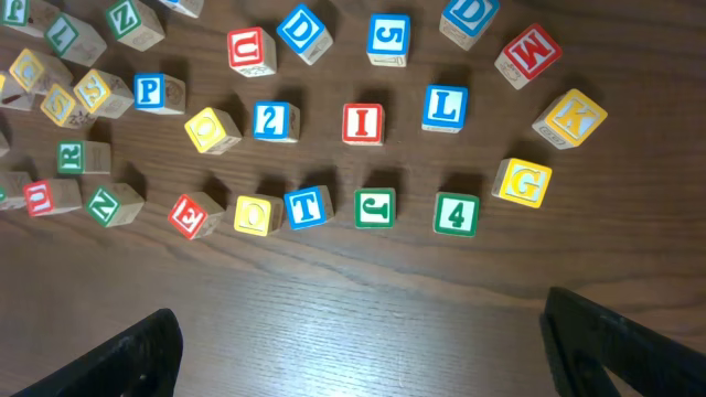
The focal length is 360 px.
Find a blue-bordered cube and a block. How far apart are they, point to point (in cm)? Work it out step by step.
Blue-bordered cube: at (447, 97), depth ~ 26.4 cm
Block: at (523, 176), depth ~ 25.8 cm
Offset across the image ~ 8.0 cm
Depth offset = 26.4 - 25.8 = 0.6 cm
Distance = sqrt(offset across the image**2 + depth offset**2) = sqrt(8.0**2 + 0.6**2) = 8.0 cm
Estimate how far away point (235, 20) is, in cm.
32.3
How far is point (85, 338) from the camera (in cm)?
37.3
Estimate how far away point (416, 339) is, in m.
0.31
